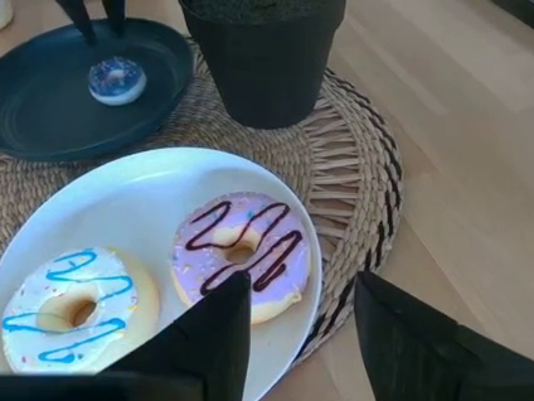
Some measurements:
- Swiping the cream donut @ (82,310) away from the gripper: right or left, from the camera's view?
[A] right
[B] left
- B
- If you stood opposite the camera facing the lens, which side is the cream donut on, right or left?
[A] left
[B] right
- B
